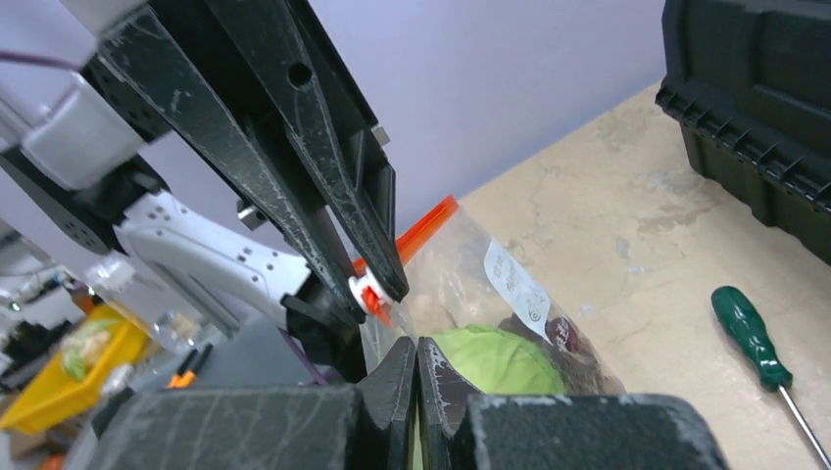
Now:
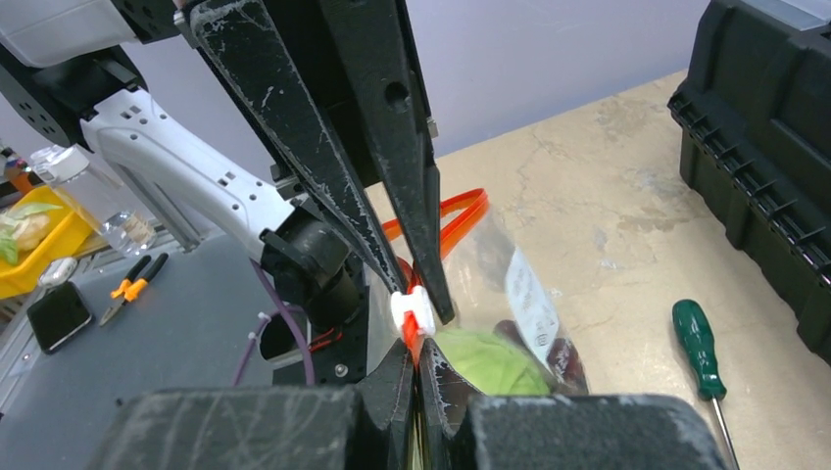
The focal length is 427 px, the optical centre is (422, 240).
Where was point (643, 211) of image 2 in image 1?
[661, 210]
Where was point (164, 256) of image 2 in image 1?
[209, 346]
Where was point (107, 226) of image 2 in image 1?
[156, 328]
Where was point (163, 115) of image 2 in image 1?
[183, 209]
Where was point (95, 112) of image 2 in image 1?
[125, 217]
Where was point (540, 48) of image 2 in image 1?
[526, 83]
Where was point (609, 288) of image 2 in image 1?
[641, 293]
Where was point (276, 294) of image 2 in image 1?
[307, 359]
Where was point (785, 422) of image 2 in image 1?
out of view
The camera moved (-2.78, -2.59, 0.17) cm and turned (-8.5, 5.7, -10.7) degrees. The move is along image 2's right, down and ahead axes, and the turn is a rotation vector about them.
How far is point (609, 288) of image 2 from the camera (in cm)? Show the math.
In image 1: (641, 293)
Lens distortion: small
With the camera's turn undone = (641, 293) rotated by (8.5, -5.7, 10.7) degrees = (581, 262)
Shift in x = 581 - 609 = -28 px
Pixels from centre = 581 - 422 = 159 px
Depth = (focal length · move right - pixels from centre · move ahead) / shift = (427 · (-2.78) - 159 · 0.17) / (-28) = (-1187.06 - 27.03) / (-28) = -1214.09 / (-28) = 43.4 cm
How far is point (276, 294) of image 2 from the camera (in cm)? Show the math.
In image 1: (307, 359)
Lens distortion: small
With the camera's turn undone = (307, 359) rotated by (8.5, -5.7, 10.7) degrees = (249, 269)
Shift in x = 249 - 276 = -27 px
Pixels from centre = 249 - 422 = -173 px
Depth = (focal length · move right - pixels from centre · move ahead) / shift = (427 · (-2.78) - (-173) · 0.17) / (-27) = (-1187.06 - (-29.41)) / (-27) = -1157.65 / (-27) = 42.9 cm
